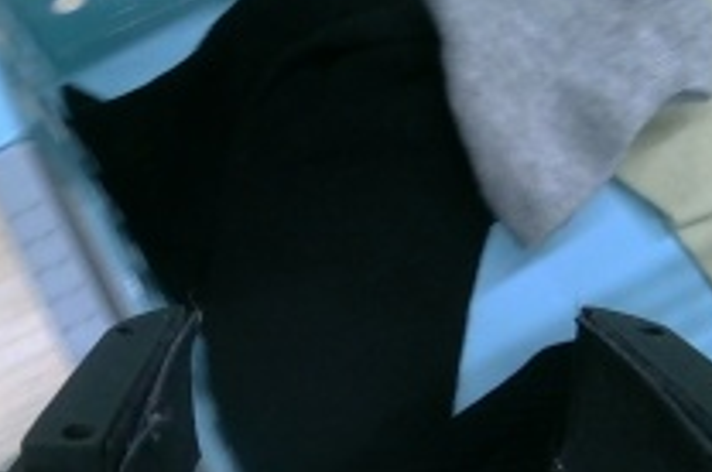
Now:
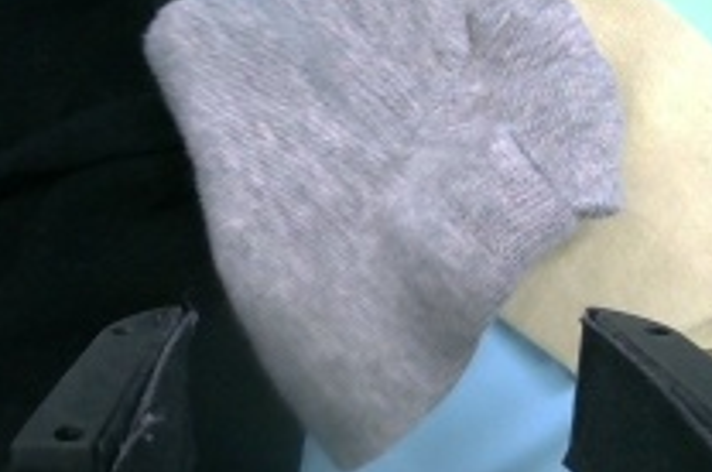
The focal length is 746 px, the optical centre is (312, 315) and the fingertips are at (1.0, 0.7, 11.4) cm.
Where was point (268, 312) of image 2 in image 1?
[489, 132]
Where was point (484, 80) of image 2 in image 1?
[621, 12]
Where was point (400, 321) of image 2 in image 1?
[573, 141]
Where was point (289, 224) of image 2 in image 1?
[505, 78]
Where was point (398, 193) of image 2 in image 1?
[572, 66]
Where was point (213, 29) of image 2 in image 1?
out of view
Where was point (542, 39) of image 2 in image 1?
out of view
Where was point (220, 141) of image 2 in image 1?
[465, 24]
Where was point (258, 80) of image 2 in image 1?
out of view
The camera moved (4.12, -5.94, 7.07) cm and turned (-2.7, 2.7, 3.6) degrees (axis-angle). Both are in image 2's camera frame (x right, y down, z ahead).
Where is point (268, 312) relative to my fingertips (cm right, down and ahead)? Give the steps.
Same point in image 1: (489, 132)
Lens distortion: small
Corrected for the turn = (489, 132) rotated by (2.7, -2.7, -3.6) degrees = (441, 87)
Disparity in y = 87 - 312 = -225 px
Pixels from centre = 87 - 315 = -228 px
Depth = (focal length · move down - pixels from centre · move ahead) / disparity = (746 · (-5.94) - (-228) · 7.07) / (-225) = (-4431.24 - (-1611.96)) / (-225) = -2819.28 / (-225) = 12.5 cm
Right of the camera = (x - centre x) · depth / focal length = (268 - 312) · 12.5 / 746 = -0.7 cm
Down from the camera = (y - centre y) · depth / focal length = (312 - 315) · 12.5 / 746 = -0.1 cm
From the fingertips = (right, down, depth) - fingertips = (-0.7, -0.1, 12.5) - (1.0, 0.7, 11.4) = (-1.7, -0.8, 1.1) cm
Would closing now pinch that exact spot? maybe
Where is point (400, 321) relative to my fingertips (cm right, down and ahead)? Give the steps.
Same point in image 1: (573, 141)
Lens distortion: small
Corrected for the turn = (573, 141) rotated by (2.7, -2.7, -3.6) degrees = (525, 91)
Disparity in y = 91 - 321 = -230 px
Pixels from centre = 91 - 315 = -224 px
Depth = (focal length · move down - pixels from centre · move ahead) / disparity = (746 · (-5.94) - (-224) · 7.07) / (-230) = (-4431.24 - (-1583.68)) / (-230) = -2847.56 / (-230) = 12.4 cm
Right of the camera = (x - centre x) · depth / focal length = (400 - 312) · 12.4 / 746 = 1.5 cm
Down from the camera = (y - centre y) · depth / focal length = (321 - 315) · 12.4 / 746 = 0.1 cm
From the fingertips = (right, down, depth) - fingertips = (1.5, 0.1, 12.4) - (1.0, 0.7, 11.4) = (0.5, -0.6, 1.0) cm
Would closing now pinch that exact spot? maybe
